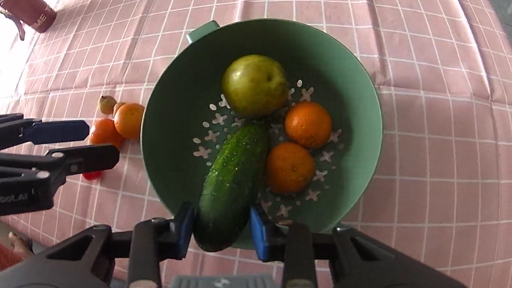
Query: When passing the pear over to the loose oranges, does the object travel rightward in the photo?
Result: no
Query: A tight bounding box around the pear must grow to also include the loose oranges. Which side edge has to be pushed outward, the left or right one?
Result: left
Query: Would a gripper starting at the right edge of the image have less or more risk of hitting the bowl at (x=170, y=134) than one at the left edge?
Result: less
